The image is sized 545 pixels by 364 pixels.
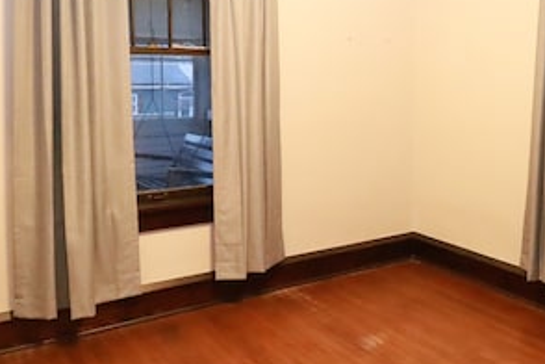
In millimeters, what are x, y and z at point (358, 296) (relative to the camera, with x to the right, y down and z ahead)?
(566, 725, 3840)

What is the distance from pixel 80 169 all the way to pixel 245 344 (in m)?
1.22

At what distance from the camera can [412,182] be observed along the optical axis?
4486mm

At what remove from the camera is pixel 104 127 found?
3238 mm

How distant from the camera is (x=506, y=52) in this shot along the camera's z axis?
11.6ft

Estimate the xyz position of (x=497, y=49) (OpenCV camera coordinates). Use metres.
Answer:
(1.45, -0.86, 3.60)

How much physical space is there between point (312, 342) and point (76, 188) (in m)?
1.43

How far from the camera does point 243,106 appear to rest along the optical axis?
140 inches

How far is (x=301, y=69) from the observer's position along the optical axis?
3.88 meters

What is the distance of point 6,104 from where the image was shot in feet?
10.3

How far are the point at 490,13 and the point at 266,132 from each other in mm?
1644

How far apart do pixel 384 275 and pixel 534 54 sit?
1.84 meters

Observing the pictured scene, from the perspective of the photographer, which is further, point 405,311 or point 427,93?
point 427,93

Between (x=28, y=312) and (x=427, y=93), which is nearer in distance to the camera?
(x=28, y=312)

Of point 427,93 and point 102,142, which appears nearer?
point 102,142

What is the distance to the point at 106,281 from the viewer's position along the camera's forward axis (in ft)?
11.1

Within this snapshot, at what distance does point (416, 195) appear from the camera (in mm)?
4486

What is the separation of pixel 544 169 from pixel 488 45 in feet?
3.13

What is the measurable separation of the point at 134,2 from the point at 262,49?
755 mm

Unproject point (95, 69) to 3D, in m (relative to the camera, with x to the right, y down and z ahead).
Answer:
(-0.87, -0.58, 3.16)

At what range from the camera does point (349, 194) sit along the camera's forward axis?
422 cm
